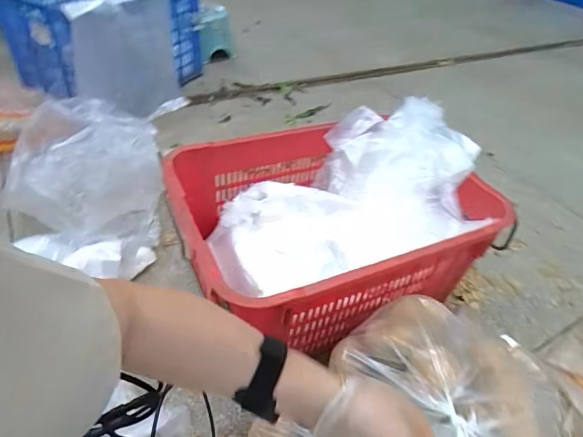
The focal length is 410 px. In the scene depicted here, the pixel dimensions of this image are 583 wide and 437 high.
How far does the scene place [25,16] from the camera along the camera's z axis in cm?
141.7

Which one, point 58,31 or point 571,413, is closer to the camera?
point 571,413

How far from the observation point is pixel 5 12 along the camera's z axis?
144.2 centimetres

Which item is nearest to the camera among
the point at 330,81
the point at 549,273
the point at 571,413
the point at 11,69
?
the point at 571,413

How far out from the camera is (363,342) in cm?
62.1

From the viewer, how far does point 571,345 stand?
0.884 meters

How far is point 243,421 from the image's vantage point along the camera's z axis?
73.3cm

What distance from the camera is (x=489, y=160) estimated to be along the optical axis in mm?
1436

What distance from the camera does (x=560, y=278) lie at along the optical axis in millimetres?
1059

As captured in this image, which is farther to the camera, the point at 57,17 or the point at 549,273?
the point at 57,17

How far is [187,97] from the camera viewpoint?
5.578ft

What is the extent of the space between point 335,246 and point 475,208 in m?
0.301

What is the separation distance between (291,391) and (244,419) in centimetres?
45.0

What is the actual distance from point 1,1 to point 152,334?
163.2cm

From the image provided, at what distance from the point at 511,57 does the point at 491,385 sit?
2.404m

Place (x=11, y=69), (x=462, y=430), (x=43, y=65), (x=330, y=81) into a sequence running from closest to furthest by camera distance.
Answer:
1. (x=462, y=430)
2. (x=43, y=65)
3. (x=330, y=81)
4. (x=11, y=69)

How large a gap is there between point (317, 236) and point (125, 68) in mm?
1104

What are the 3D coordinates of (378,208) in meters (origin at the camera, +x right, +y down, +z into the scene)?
(0.198, -0.022, 0.929)

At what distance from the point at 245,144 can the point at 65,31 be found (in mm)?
976

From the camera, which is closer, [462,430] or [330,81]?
[462,430]

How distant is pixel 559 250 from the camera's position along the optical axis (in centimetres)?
114.2

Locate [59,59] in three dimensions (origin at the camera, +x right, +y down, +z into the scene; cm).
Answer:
(-81.5, -55.9, 147.3)

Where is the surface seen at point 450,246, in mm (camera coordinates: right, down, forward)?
(273, 49, 700)
